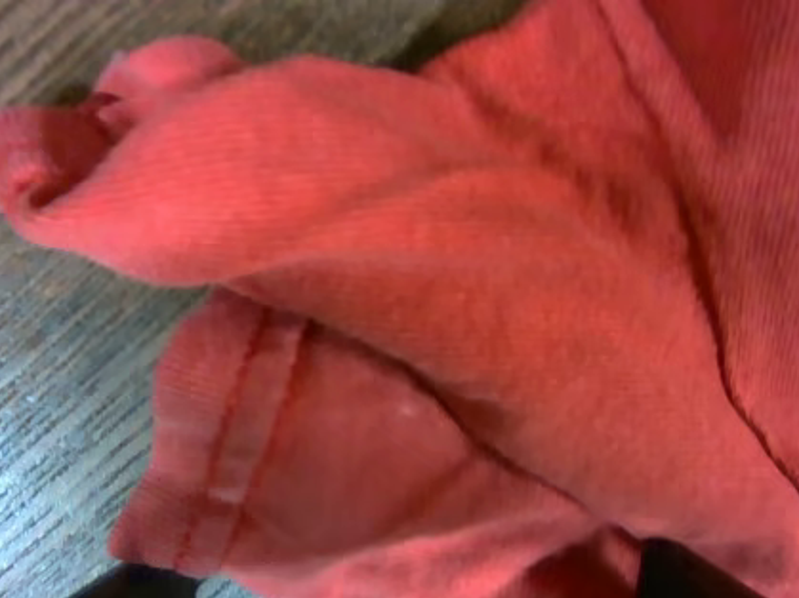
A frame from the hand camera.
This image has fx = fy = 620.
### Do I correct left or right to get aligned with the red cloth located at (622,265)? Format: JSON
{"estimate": "right"}

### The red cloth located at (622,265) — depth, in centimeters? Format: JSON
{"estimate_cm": 9.2}

